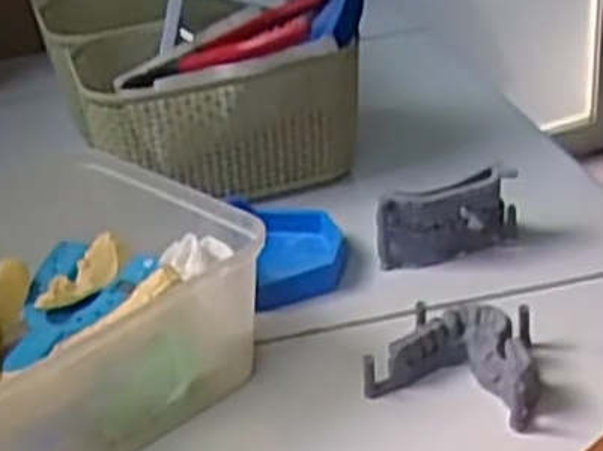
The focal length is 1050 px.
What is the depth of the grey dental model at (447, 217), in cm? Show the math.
Opposite edges: (376, 246), (515, 206)
True span ≈ 7.4 cm
Span in the image = √((515 - 376)² + (246 - 206)²) = 145 px
Depth = focal length · true span / span in the image = 1050 · 7.4 / 145 = 53.6 cm
